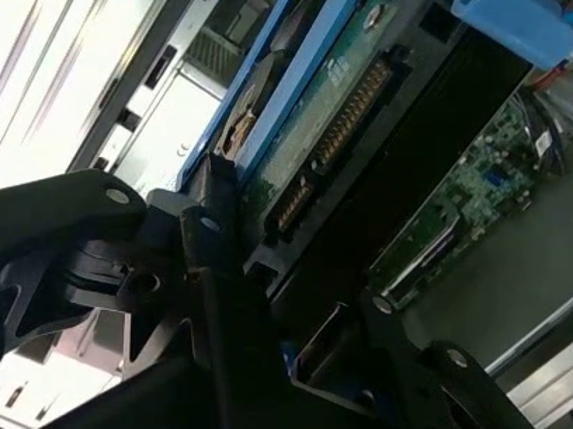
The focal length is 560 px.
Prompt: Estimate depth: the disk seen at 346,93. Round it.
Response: 5 inches

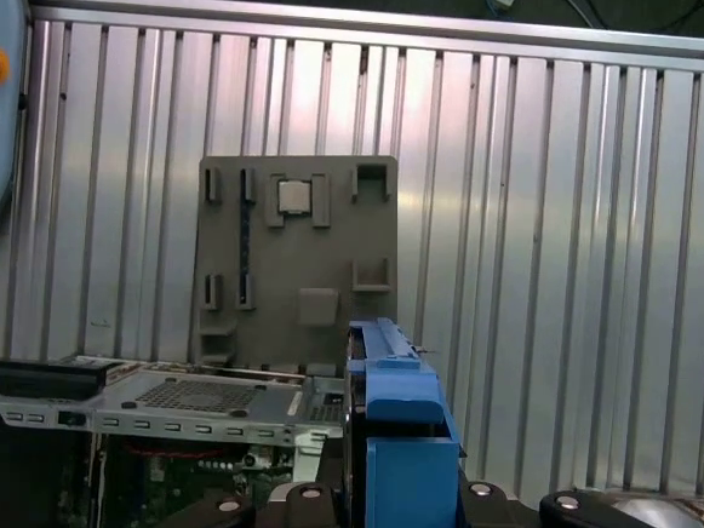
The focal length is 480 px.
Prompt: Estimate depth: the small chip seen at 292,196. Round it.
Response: 20 inches

